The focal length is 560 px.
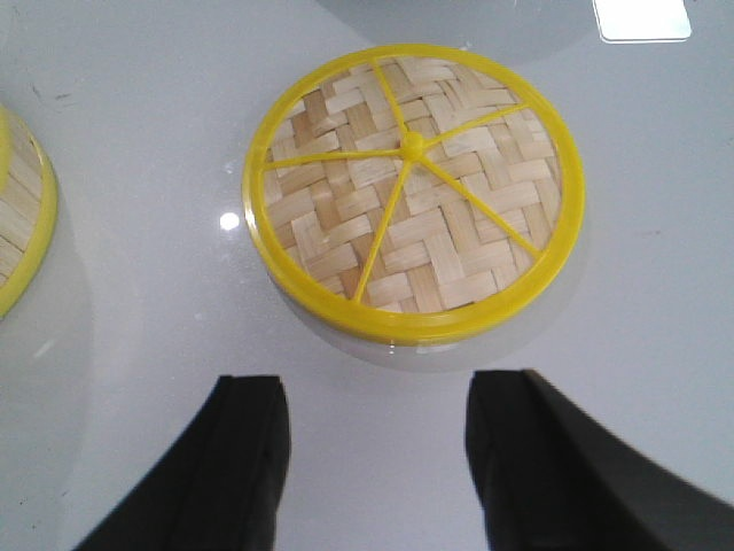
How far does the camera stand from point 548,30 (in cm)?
44.4

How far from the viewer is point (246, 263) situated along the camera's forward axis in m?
0.364

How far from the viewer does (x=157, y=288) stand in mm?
357

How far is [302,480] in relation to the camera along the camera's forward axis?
1.006 ft

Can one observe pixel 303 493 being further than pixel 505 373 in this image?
Yes

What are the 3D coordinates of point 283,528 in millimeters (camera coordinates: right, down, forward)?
(-41, 138, 296)

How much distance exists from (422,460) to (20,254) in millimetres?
269

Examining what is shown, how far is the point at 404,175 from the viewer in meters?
0.341

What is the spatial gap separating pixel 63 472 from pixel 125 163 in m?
0.203

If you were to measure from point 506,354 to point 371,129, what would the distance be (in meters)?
0.163

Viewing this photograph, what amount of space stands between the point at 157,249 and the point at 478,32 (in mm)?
293

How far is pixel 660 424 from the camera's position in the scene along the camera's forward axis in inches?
12.41

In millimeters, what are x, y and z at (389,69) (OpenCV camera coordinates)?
(18, -135, 396)

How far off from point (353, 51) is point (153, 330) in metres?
0.257

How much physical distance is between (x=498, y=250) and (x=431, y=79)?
13.3 cm

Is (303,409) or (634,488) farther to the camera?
(303,409)

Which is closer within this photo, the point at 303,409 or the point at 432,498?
the point at 432,498

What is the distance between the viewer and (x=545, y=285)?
334 mm

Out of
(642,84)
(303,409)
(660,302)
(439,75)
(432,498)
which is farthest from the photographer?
(642,84)

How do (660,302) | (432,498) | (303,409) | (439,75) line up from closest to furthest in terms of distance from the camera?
(432,498) → (303,409) → (660,302) → (439,75)

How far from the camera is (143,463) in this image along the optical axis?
1.026 ft

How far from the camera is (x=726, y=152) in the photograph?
0.391 meters

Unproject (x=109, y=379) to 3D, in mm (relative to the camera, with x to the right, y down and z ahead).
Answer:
(-148, 68, 333)
